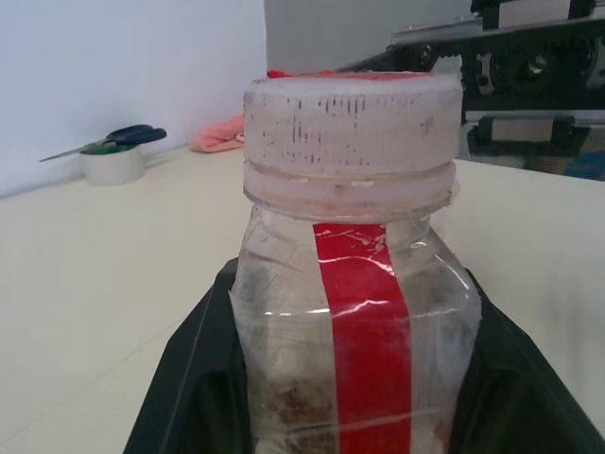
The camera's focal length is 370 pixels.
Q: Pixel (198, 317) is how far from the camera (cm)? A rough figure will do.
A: 7 cm
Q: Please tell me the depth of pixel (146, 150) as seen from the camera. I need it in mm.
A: 644 mm
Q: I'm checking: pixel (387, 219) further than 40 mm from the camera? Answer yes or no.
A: Yes
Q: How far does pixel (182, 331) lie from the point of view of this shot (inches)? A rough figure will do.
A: 3 in
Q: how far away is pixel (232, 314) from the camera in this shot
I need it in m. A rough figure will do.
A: 0.07 m
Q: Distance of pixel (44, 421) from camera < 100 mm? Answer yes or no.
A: No
